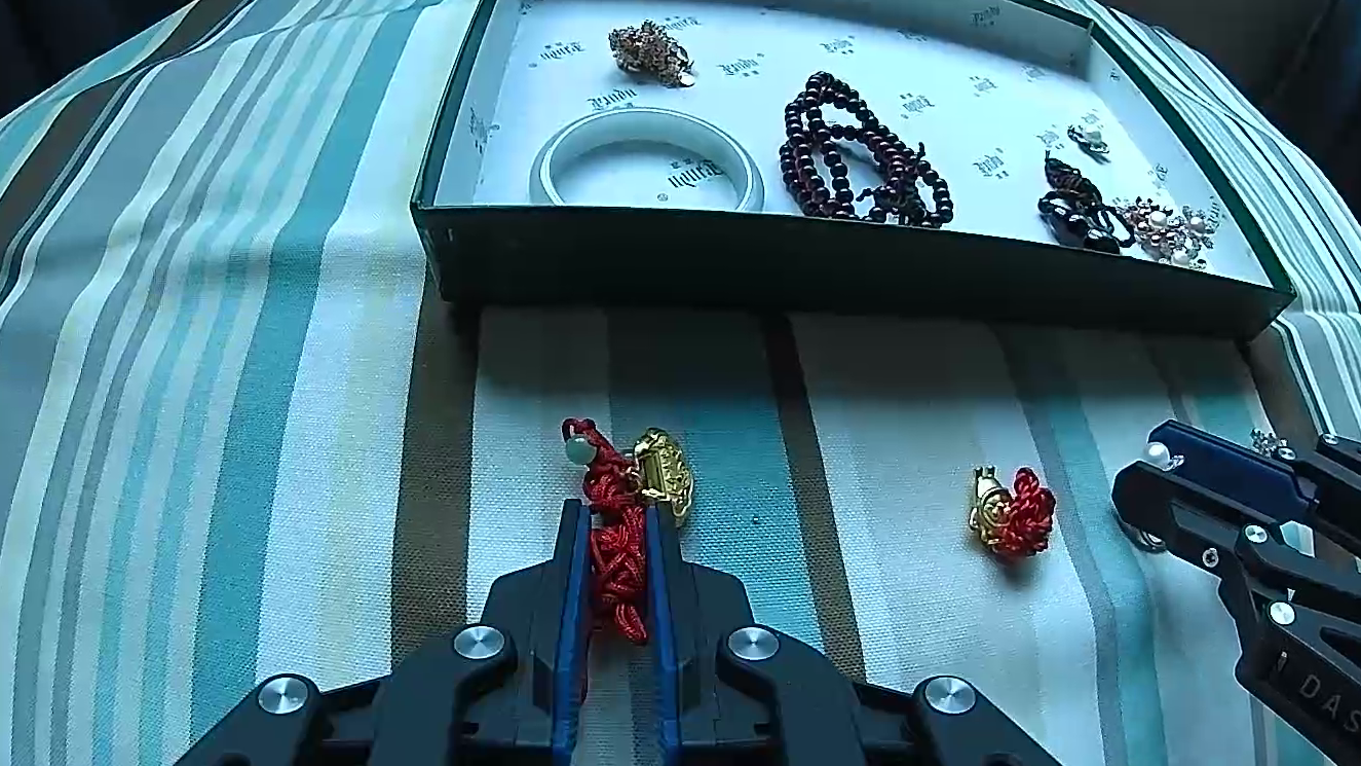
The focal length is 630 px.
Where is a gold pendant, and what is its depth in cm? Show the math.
Pixel: (666, 474)
Edge pixels: (648, 429), (680, 526)
Apparent span = sqrt((680 - 648)**2 + (526 - 429)**2) = 102 px
Real span ~ 2.2 cm
Depth = focal length * real span / apparent span = 630 * 2.2 / 102 = 13.6 cm
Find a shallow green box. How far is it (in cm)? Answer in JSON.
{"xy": [824, 277], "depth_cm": 15.2}
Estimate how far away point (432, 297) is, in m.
0.166
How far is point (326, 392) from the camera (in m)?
0.149
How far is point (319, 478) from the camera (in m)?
0.136
